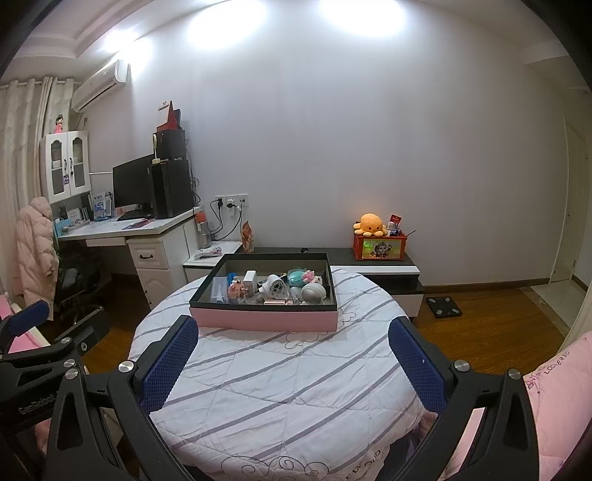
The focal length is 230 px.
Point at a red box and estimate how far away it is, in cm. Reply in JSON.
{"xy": [377, 241], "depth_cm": 134.3}
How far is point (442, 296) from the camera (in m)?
1.586
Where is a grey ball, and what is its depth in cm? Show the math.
Pixel: (313, 293)
Opposite edges: (301, 293), (325, 293)
Apparent size = 325 - 301 = 24 px
Real size: about 4.6 cm
Depth = focal length * real size / apparent size = 230 * 4.6 / 24 = 44.1 cm
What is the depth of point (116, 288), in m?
1.878
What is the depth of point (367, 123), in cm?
126.9
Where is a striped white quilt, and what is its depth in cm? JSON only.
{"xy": [281, 385], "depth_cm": 29.5}
